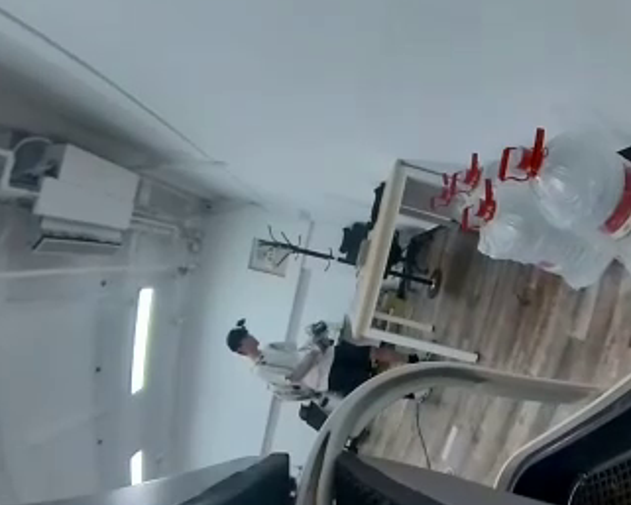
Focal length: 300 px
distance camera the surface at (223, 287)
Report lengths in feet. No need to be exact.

around 11 feet

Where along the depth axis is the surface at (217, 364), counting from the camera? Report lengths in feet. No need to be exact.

around 10 feet

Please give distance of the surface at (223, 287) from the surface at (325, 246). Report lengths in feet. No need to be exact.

around 4 feet

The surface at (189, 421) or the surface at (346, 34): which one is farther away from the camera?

the surface at (189, 421)

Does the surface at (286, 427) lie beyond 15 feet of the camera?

no

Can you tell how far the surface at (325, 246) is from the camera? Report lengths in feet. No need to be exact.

around 11 feet

